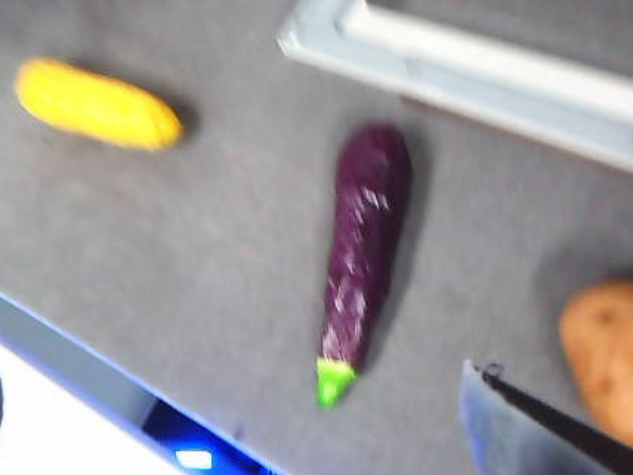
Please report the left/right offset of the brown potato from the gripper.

17.6 cm right.

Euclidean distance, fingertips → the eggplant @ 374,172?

26.4 cm.

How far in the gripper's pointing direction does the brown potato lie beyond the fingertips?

15.1 cm.

